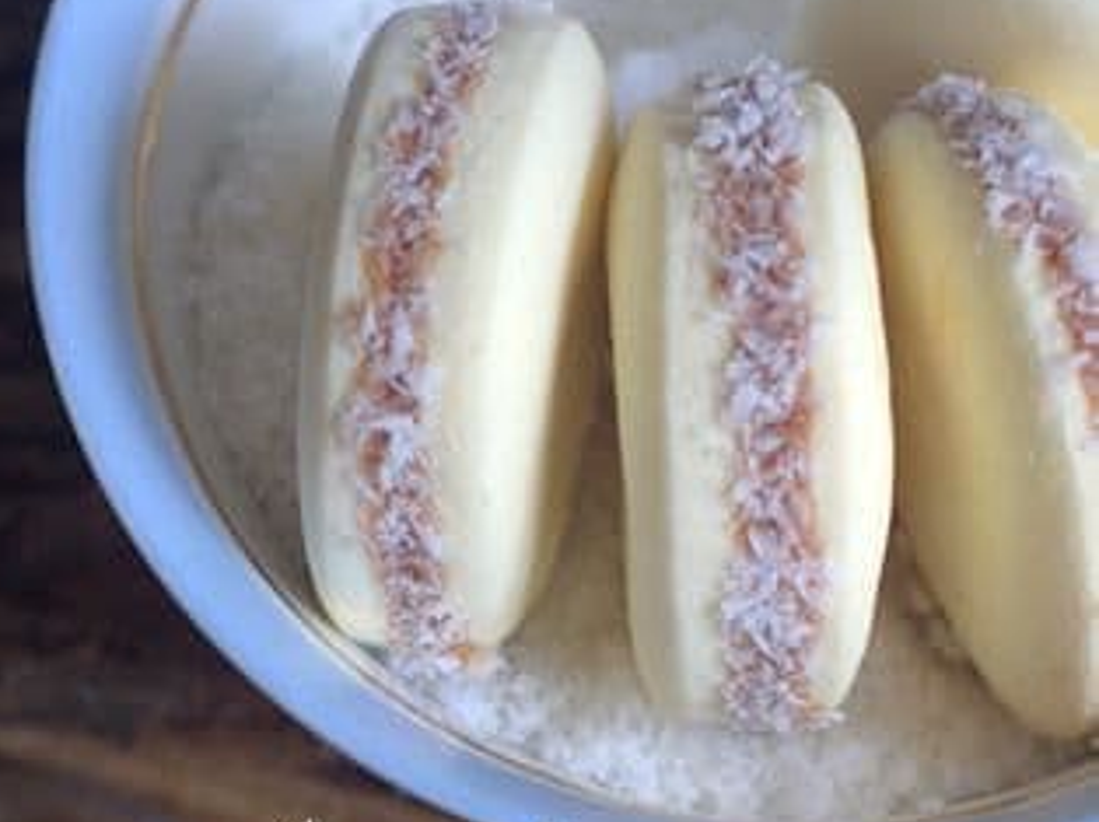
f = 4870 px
Question: What is the longest measurement of the dulce de leche filling at (407, 334)?
Answer: Around 5.1 cm.

Question: Along the viewing direction, how far away is the dulce de leche filling at (407, 334)?
Answer: Around 38.9 cm.

